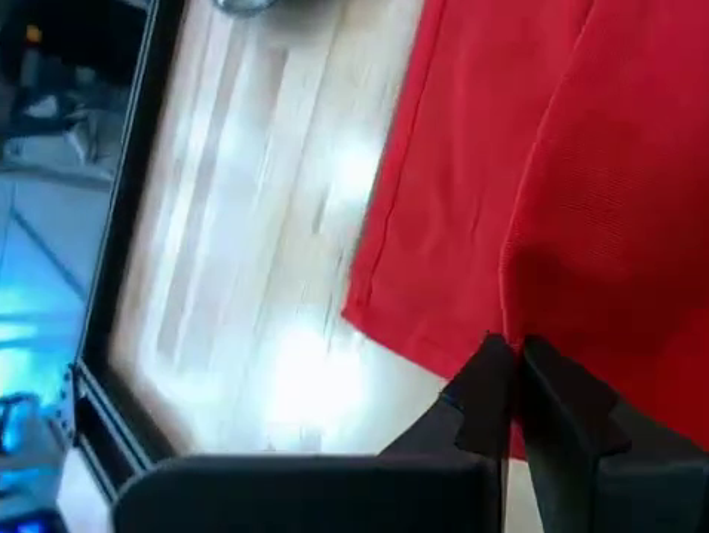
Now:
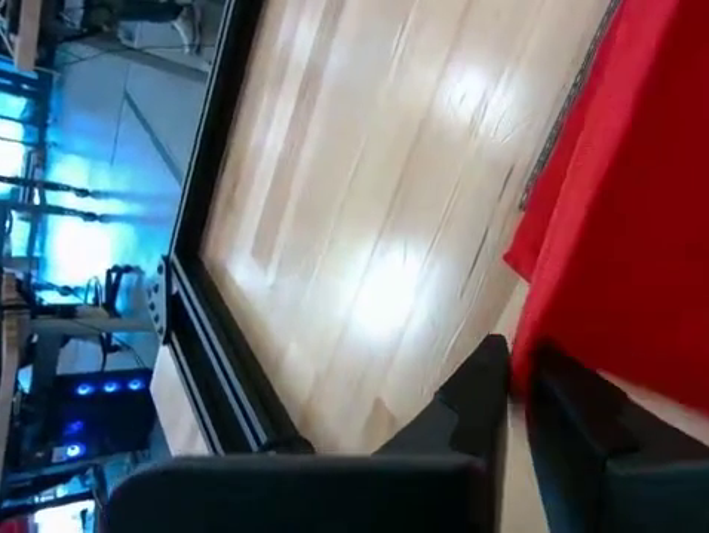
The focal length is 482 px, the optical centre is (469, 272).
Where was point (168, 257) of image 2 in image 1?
[74, 364]
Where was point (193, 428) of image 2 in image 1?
[108, 525]
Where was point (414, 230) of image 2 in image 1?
[286, 303]
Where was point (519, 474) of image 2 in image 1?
hidden
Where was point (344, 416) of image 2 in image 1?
hidden
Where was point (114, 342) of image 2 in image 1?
[3, 486]
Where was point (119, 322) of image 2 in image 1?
[9, 460]
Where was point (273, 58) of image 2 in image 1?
[167, 178]
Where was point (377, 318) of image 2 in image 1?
[265, 377]
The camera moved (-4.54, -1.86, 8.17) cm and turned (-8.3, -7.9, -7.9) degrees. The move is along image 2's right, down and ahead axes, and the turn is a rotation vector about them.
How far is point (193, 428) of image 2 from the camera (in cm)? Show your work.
In image 1: (108, 525)
Lens distortion: small
Corrected for the turn = (108, 525) rotated by (8.3, 7.9, 7.9) degrees = (196, 385)
Shift in y = 385 - 428 = -43 px
Pixels from centre = 385 - 272 = 113 px
Depth = (focal length × move down - pixels from centre × move ahead) / shift = (482 × (-1.86) - 113 × 8.17) / (-43) = (-896.52 - 923.21) / (-43) = -1819.73 / (-43) = 42.3 cm
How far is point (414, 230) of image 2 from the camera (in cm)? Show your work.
In image 1: (286, 303)
Lens distortion: small
Corrected for the turn = (286, 303) rotated by (8.3, 7.9, 7.9) degrees = (360, 213)
Shift in x = 360 - 414 = -54 px
Pixels from centre = 360 - 469 = -109 px
Depth = (focal length × move right - pixels from centre × move ahead) / shift = (482 × (-4.54) - (-109) × 8.17) / (-54) = (-2188.28 - (-890.53)) / (-54) = -1297.75 / (-54) = 24.0 cm
